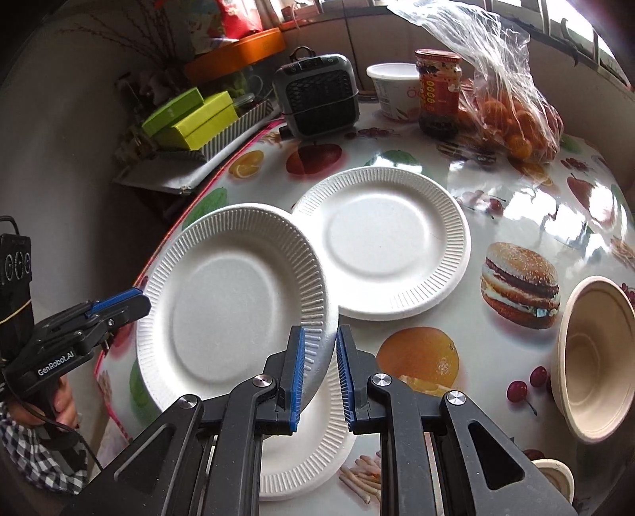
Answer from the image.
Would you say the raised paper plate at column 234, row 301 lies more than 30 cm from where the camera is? nope
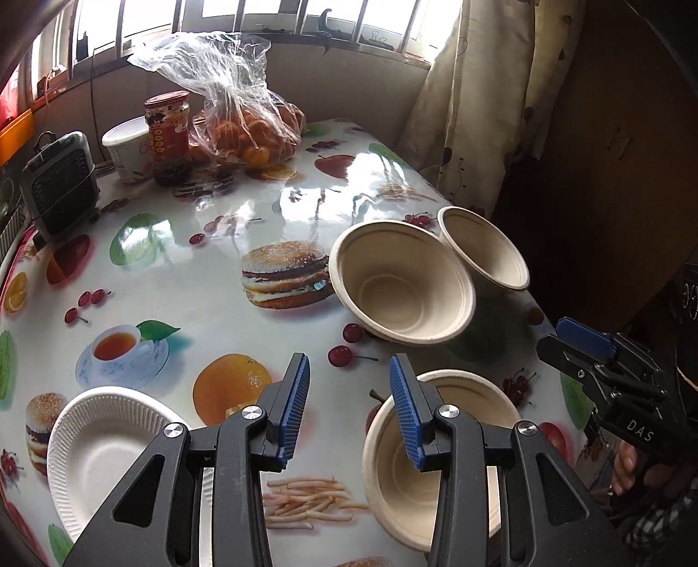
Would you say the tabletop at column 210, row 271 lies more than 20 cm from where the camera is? yep
